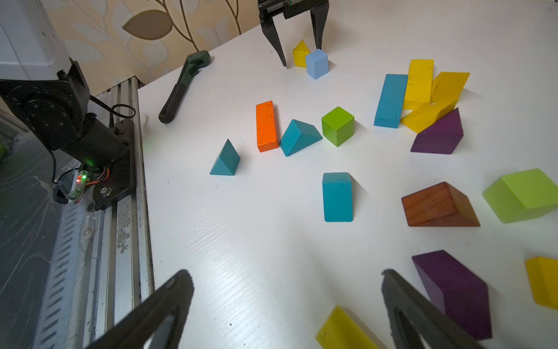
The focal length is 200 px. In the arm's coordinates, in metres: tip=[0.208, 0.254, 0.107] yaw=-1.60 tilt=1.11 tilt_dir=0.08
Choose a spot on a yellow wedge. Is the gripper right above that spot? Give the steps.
Yellow wedge: at (299, 54)
Where the gripper would land: (308, 302)
Offset right in the picture ≈ 0.010 m (as if seen from straight overhead; perspective puts the point's pixel left of the landing spot)
Offset up in the picture ≈ 0.364 m
Picture right, in the arm's axes = (cos(yaw), sin(yaw)) = (cos(-1.60), sin(-1.60)) = (-0.029, -1.000)
Picture up, in the arm's axes = (-sin(yaw), cos(yaw)) = (1.000, -0.029)
Move = offset right * picture right + offset up * picture up = 0.010 * (-0.029, -1.000) + 0.364 * (1.000, -0.029) = (0.364, -0.021) m
Goal = tip + move = (0.208, 0.254) + (0.364, -0.021) = (0.572, 0.233) m
Distance to move = sqrt(0.364^2 + (-0.021)^2) = 0.365 m
Lined up (within 0.02 m)? 0.365 >= 0.02, so no
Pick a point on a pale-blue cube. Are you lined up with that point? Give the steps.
Pale-blue cube: at (317, 64)
Where the gripper would land: (308, 302)
Offset right in the picture ≈ 0.039 m
Offset up in the picture ≈ 0.323 m
Picture right, in the arm's axes = (cos(yaw), sin(yaw)) = (cos(-1.60), sin(-1.60)) = (-0.029, -1.000)
Picture up, in the arm's axes = (-sin(yaw), cos(yaw)) = (1.000, -0.029)
Move = offset right * picture right + offset up * picture up = 0.039 * (-0.029, -1.000) + 0.323 * (1.000, -0.029) = (0.322, -0.048) m
Goal = tip + move = (0.208, 0.254) + (0.322, -0.048) = (0.530, 0.206) m
Distance to move = sqrt(0.322^2 + (-0.048)^2) = 0.326 m
Lined up (within 0.02 m)? 0.326 >= 0.02, so no
